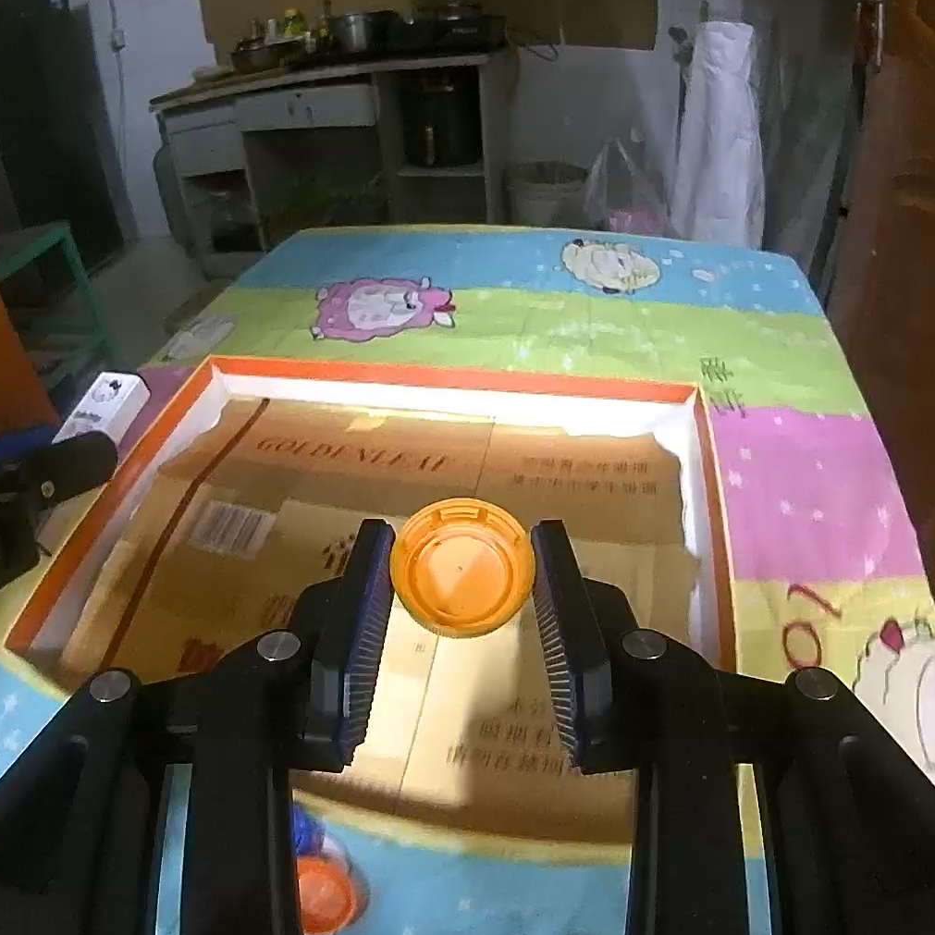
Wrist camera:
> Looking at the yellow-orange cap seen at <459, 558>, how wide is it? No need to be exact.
approx. 3 cm
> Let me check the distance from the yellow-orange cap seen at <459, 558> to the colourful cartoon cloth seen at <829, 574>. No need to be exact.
approx. 21 cm
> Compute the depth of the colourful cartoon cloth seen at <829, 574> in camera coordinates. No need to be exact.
approx. 22 cm
